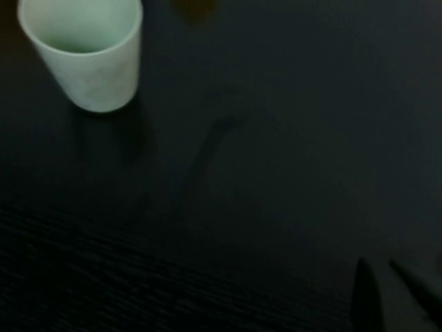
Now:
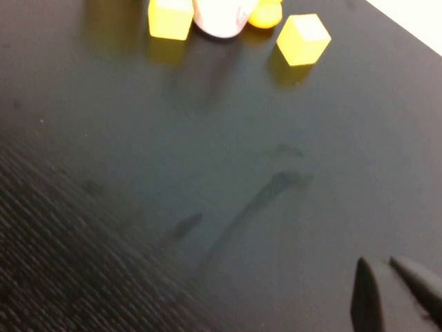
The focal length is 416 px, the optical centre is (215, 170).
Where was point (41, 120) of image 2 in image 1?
out of view
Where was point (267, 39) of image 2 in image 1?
out of view
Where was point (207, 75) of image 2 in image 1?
hidden
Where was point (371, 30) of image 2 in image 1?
out of view
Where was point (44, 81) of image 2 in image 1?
out of view
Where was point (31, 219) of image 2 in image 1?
out of view
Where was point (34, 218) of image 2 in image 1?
out of view
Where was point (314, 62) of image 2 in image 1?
out of view
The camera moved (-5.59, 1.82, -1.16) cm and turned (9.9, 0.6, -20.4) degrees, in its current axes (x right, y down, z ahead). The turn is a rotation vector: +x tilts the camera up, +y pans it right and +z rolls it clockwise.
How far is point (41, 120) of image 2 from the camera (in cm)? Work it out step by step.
Match in image 1: out of view, so can't triangulate
Estimated depth ≈ 33.1 cm
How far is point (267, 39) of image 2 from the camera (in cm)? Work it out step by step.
Match in image 1: out of view, so can't triangulate
Estimated depth ≈ 45.8 cm
